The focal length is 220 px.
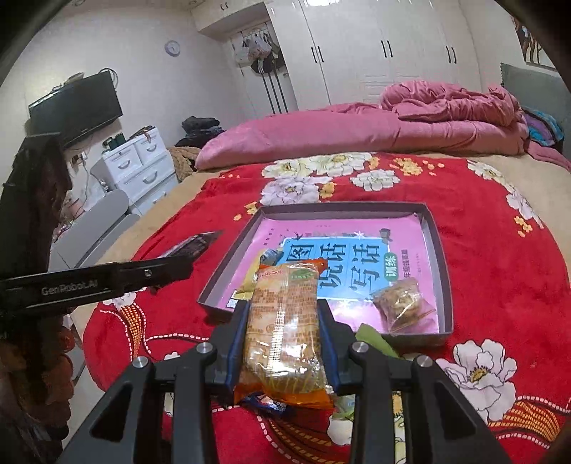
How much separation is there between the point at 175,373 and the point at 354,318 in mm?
204

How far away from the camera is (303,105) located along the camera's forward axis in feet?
7.34

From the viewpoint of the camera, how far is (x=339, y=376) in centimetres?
6.6

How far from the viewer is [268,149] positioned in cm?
66.3

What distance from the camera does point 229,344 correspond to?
8.1 centimetres

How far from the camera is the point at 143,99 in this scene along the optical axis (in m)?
1.39

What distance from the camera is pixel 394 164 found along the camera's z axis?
445mm

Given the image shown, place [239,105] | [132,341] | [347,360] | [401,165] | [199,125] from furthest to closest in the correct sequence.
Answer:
[239,105], [199,125], [401,165], [132,341], [347,360]

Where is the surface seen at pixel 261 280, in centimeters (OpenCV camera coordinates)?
(-1.3, 1.9, 13.1)

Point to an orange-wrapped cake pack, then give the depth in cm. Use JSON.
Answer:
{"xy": [285, 321], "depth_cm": 10.1}

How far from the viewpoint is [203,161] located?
0.84 metres

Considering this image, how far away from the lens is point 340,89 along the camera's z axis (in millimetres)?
1948

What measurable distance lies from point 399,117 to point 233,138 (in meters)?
0.61

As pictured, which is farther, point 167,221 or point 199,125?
point 199,125

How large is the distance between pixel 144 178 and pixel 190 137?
0.88 metres

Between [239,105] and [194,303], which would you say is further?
[239,105]

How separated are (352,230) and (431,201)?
0.17m

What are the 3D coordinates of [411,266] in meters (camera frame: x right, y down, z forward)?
(0.169, 0.022, 0.253)
